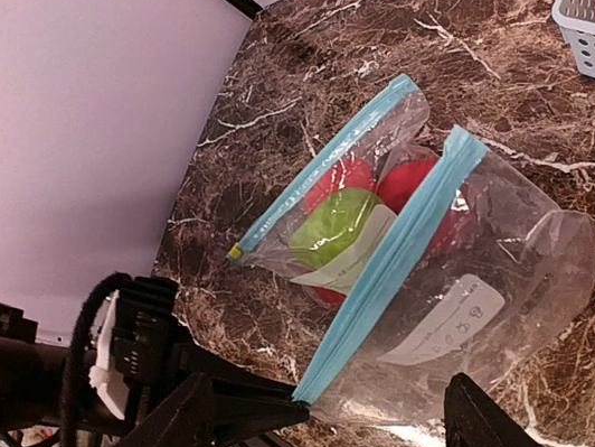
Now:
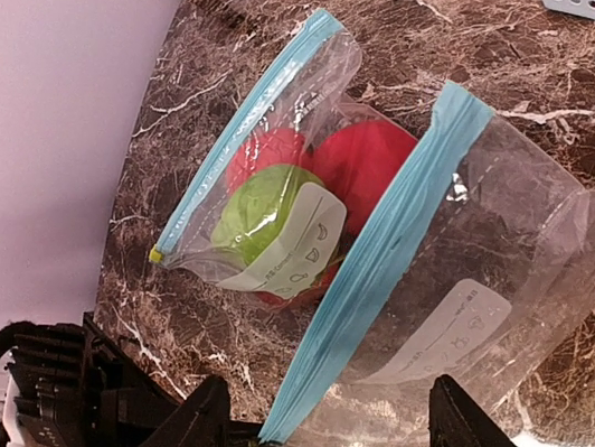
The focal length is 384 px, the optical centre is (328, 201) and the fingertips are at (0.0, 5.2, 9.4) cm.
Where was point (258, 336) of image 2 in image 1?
[308, 334]
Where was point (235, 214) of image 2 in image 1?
[319, 223]
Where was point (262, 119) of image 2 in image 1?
[348, 152]
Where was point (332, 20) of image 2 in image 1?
[410, 81]
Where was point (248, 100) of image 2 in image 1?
[338, 135]
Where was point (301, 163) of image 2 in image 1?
[377, 189]
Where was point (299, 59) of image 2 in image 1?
[382, 110]
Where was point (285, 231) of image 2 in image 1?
[360, 239]
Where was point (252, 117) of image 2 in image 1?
[340, 149]
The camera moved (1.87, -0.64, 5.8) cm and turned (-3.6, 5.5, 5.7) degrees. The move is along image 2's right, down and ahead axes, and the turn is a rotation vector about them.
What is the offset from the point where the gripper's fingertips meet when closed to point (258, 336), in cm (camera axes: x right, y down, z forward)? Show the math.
Match in image 1: (308, 334)
Lens distortion: too large to triangulate
Depth by eye ≈ 34.0 cm
Right of the camera ≈ -6.5 cm
Down from the camera ≈ 12.6 cm
From the fingertips = (right, down, depth) - fingertips = (-6.5, 12.6, 34.0) - (0.0, 5.2, 9.4) = (-6.5, 7.4, 24.6) cm
Between the fingers? no
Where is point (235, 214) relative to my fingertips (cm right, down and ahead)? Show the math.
Match in image 1: (319, 223)
Lens distortion: small
With the camera's turn undone = (319, 223) rotated by (3.6, -5.5, -5.7) degrees = (283, 202)
Shift in x = 283 - 235 = 48 px
Pixels from centre = 283 - 328 = -45 px
Depth = (focal length * move right - pixels from centre * move ahead) / shift = (384 * 1.87 - (-45) * 5.8) / 48 = (718.08 - (-261)) / 48 = 979.08 / 48 = 20.4 cm
Right of the camera = (x - centre x) * depth / focal length = (235 - 328) * 20.4 / 384 = -4.9 cm
Down from the camera = (y - centre y) * depth / focal length = (214 - 201) * 20.4 / 384 = 0.7 cm
From the fingertips = (right, down, depth) - fingertips = (-4.9, 0.7, 20.4) - (0.0, 5.2, 9.4) = (-4.9, -4.5, 11.0) cm
Between the fingers? no
